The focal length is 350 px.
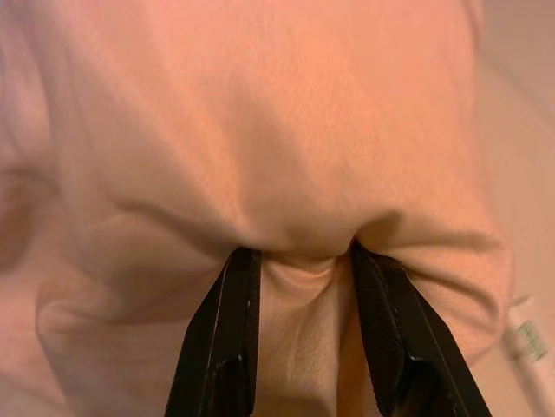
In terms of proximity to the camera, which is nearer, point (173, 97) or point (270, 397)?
point (173, 97)

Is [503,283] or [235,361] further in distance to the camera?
[503,283]

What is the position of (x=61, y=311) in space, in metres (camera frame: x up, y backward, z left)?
(-0.040, -0.135, 0.083)

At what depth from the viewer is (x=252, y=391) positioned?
76 mm

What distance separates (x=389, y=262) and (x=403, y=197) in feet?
0.063

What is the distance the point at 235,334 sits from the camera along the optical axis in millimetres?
72

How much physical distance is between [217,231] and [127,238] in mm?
24

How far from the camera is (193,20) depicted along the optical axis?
7.8 cm

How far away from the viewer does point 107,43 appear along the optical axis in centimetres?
7.6

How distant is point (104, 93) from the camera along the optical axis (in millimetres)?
76

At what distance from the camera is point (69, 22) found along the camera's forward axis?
0.250 feet

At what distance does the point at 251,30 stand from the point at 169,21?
0.70 inches

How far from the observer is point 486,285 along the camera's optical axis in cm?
9.4

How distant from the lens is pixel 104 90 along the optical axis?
0.076m

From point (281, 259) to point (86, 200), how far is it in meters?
0.051

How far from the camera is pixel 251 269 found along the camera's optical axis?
8.5cm

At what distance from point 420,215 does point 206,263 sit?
0.184 feet

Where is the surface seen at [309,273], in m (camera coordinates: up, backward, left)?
(-0.018, -0.096, -0.008)

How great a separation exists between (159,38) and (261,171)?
0.037m

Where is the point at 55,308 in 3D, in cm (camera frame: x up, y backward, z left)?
(-3.9, -13.5, 8.6)
